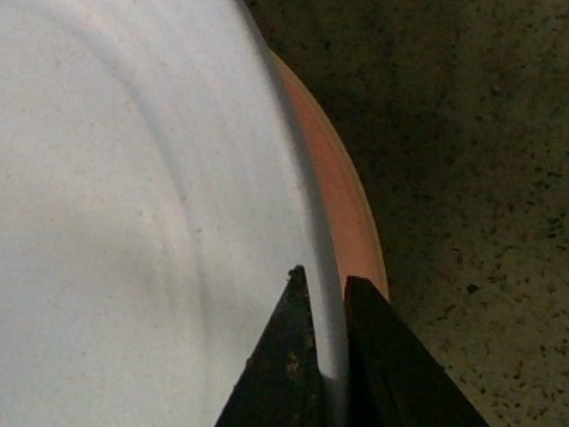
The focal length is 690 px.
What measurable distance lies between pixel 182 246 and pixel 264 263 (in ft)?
0.07

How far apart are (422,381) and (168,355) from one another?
0.202 ft

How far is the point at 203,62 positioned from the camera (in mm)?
116

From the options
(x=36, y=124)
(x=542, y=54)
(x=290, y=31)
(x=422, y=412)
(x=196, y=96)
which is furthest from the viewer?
(x=290, y=31)

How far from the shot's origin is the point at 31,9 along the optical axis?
142 mm

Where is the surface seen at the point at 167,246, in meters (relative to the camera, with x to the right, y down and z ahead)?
(-0.022, 0.006, 0.128)

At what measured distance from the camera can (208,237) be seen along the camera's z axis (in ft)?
0.41

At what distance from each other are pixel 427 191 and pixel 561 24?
0.06m

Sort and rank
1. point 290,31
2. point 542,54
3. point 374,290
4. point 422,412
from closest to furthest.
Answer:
point 422,412
point 374,290
point 542,54
point 290,31

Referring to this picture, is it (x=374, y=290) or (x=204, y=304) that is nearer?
(x=374, y=290)

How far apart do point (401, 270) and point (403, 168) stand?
0.098 feet

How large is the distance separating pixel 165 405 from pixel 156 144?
0.05 metres

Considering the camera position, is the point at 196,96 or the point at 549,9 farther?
the point at 549,9

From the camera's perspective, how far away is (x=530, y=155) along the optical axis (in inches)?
7.70

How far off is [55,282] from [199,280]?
35 millimetres

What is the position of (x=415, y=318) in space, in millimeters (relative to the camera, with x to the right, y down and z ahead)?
(37, 30, 202)

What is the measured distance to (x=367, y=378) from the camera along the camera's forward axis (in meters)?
0.08

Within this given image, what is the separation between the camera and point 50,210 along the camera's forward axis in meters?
0.14

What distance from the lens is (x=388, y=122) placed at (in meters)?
0.21

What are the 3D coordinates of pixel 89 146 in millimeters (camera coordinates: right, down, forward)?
(-39, -14, 136)

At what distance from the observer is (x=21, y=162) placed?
14.5cm

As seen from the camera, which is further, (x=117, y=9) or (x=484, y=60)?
(x=484, y=60)

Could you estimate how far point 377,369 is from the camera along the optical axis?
0.264ft
